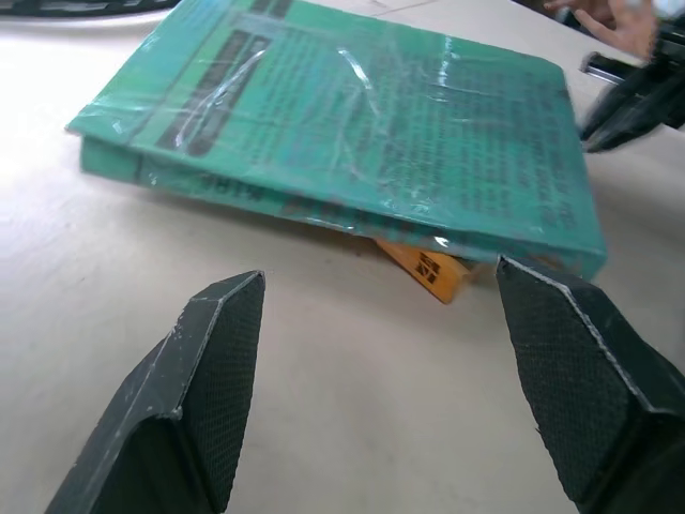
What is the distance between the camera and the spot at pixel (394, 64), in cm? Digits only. 21.8
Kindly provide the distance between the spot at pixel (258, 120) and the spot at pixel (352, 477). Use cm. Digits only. 14.4
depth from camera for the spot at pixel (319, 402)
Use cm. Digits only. 14.9
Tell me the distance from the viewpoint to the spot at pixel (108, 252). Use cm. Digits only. 17.7
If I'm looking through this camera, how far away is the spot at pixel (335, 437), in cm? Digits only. 14.2
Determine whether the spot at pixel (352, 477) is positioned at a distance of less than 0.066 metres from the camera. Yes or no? no
